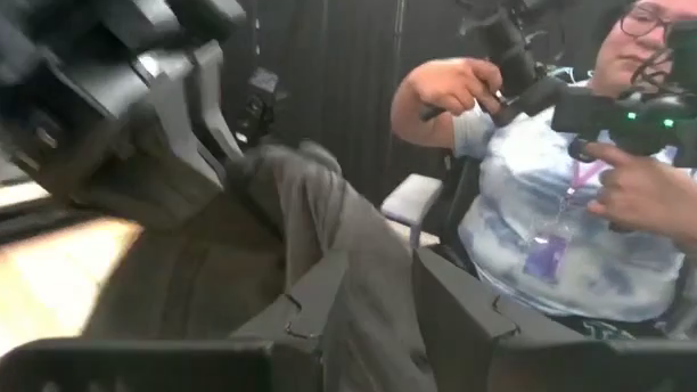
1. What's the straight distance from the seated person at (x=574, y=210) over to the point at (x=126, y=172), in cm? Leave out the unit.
70.8
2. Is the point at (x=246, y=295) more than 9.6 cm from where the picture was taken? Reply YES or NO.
YES
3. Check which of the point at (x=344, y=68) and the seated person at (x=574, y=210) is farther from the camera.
point at (x=344, y=68)
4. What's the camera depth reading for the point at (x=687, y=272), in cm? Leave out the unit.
66.9
